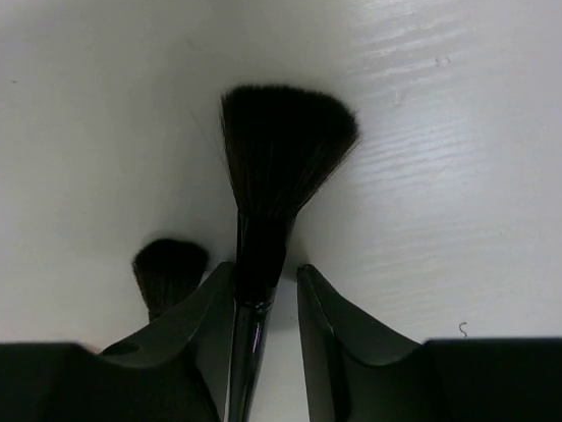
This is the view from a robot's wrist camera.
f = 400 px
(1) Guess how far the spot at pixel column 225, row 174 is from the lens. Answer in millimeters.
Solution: 129 mm
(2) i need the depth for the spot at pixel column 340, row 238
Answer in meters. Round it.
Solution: 0.14 m
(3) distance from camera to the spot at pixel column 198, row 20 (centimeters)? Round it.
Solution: 10 cm
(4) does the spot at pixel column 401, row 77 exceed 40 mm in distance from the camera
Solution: yes
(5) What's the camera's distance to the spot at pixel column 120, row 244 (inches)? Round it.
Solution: 6 in
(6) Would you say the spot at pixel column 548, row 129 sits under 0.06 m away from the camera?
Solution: no
